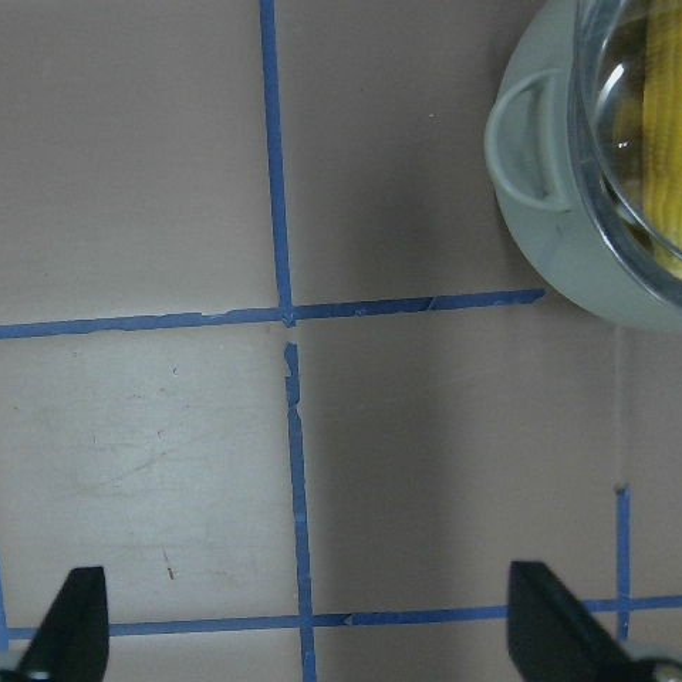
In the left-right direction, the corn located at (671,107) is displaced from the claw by 22.3 cm to the right.
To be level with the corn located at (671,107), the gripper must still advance 23.3 cm.
